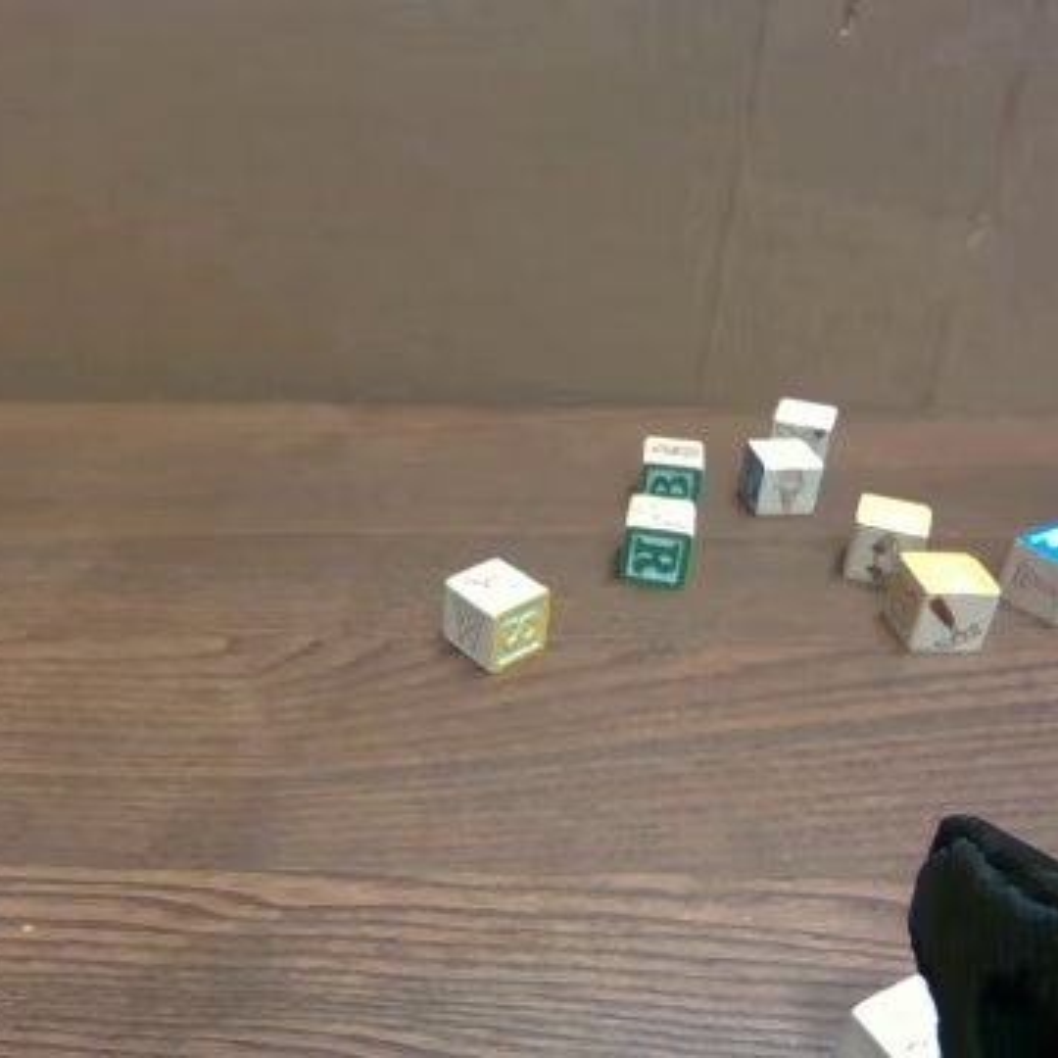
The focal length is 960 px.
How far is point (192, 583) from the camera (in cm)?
44.0
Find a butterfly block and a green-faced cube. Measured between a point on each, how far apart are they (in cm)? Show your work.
Butterfly block: pixel (941, 586), depth ~ 38.0 cm
Green-faced cube: pixel (659, 518), depth ~ 42.7 cm
Gap across the image ~ 10.5 cm
Depth gap = 42.7 - 38.0 = 4.7 cm
Straight-line distance = sqrt(gap across the image**2 + depth gap**2) = sqrt(10.5**2 + 4.7**2) = 11.5 cm
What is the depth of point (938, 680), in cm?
37.6
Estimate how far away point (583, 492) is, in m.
0.514
